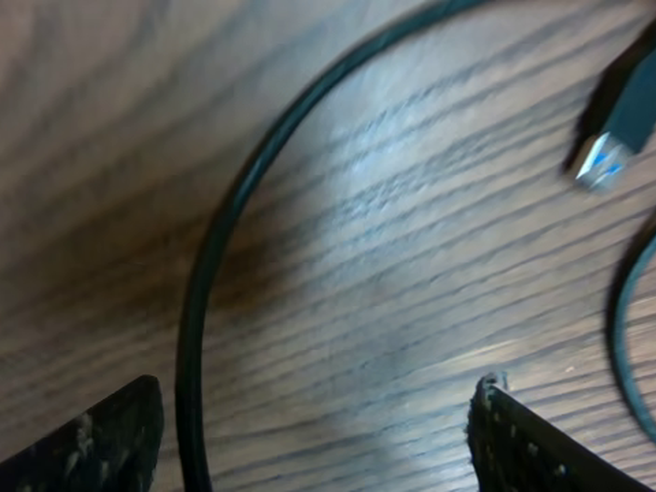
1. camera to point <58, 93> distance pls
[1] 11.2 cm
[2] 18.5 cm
[1] 11.2 cm
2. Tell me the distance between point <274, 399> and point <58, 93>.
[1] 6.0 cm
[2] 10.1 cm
[2] 10.1 cm
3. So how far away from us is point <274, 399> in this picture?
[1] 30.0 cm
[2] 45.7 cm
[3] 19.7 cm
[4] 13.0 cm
[4] 13.0 cm
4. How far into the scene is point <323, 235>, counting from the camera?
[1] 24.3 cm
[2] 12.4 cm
[2] 12.4 cm
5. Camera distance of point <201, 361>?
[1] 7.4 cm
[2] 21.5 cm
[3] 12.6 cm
[3] 12.6 cm
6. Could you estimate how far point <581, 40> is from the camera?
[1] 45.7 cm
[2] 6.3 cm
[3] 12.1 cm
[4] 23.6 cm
[3] 12.1 cm
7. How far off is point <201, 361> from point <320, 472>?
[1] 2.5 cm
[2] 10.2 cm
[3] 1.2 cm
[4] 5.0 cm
[4] 5.0 cm
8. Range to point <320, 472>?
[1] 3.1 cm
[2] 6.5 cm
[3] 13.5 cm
[3] 13.5 cm
